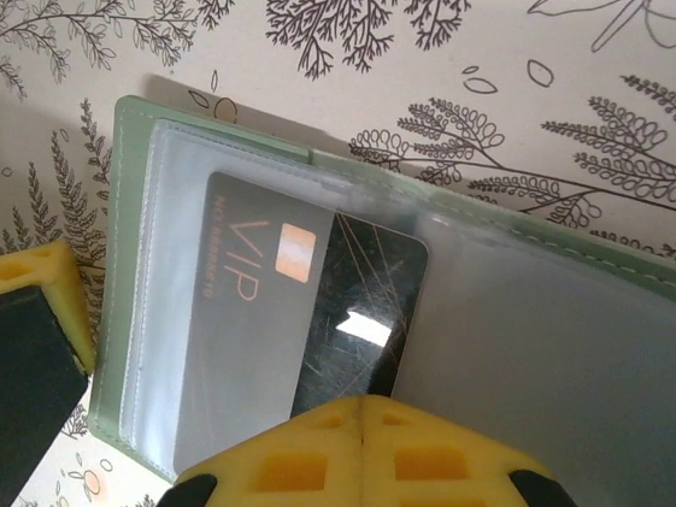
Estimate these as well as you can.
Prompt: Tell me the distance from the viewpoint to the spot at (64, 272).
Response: 13.3 centimetres

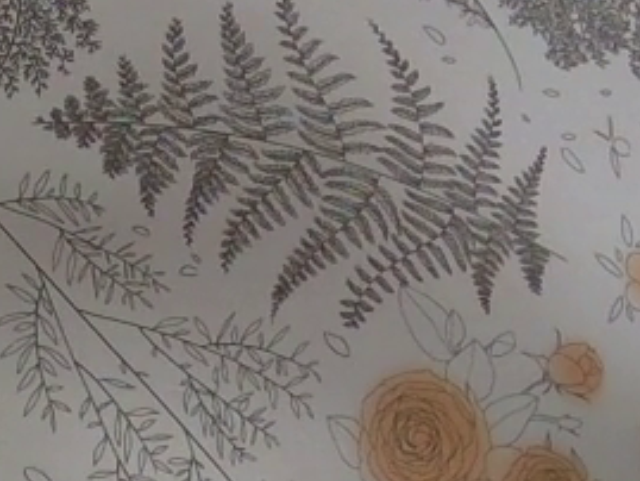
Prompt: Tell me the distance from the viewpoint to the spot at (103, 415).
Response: 23.1 centimetres

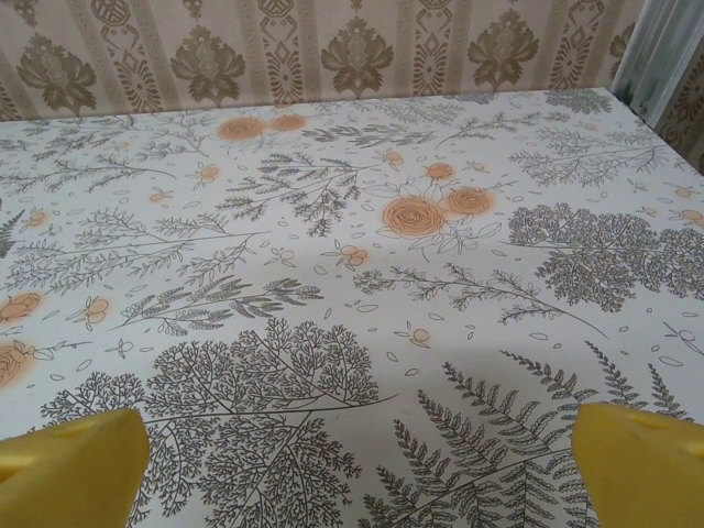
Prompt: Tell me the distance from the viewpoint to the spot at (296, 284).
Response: 24.0 centimetres

